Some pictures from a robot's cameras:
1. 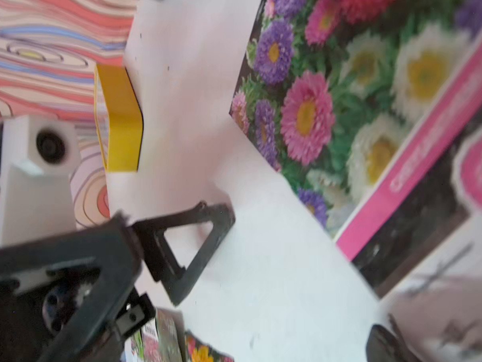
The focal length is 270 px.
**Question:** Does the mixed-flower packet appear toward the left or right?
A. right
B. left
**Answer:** A.

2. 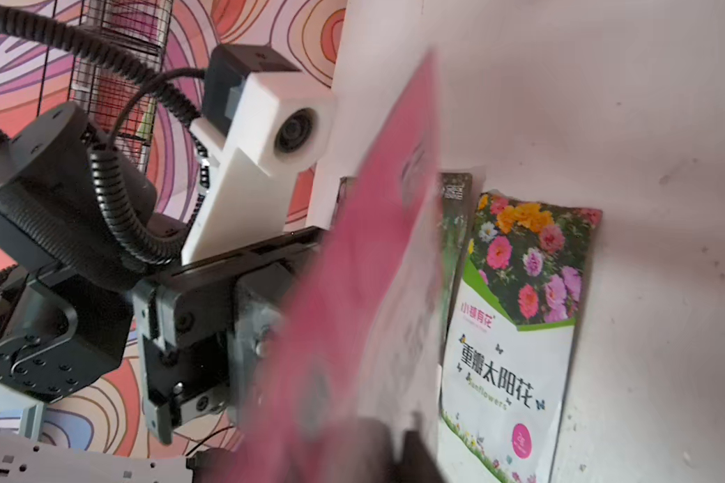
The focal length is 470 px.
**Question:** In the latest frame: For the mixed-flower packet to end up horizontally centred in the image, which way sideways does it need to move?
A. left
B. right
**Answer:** A.

